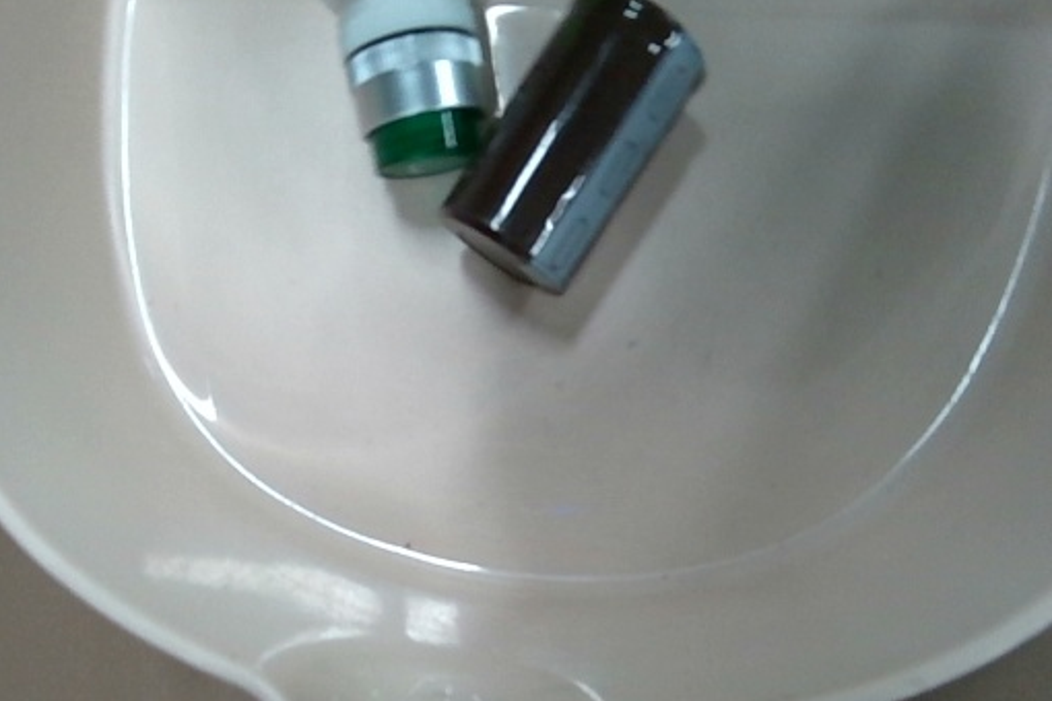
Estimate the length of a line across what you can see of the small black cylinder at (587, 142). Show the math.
Real span ≈ 3.0 cm
Edge pixels: (515, 95), (636, 174)
Apparent span = √((636 − 515)² + (174 − 95)²) = 145 px
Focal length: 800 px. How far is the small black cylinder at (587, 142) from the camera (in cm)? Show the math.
Depth = focal length × real span / apparent span = 800 × 3.0 / 145 = 16.6 cm
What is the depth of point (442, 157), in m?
0.177
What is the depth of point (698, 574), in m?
0.177
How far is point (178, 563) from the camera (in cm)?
16.6
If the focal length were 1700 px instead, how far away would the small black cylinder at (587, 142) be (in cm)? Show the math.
Depth = focal length × real span / apparent span = 1700 × 3.0 / 145 = 35.2 cm
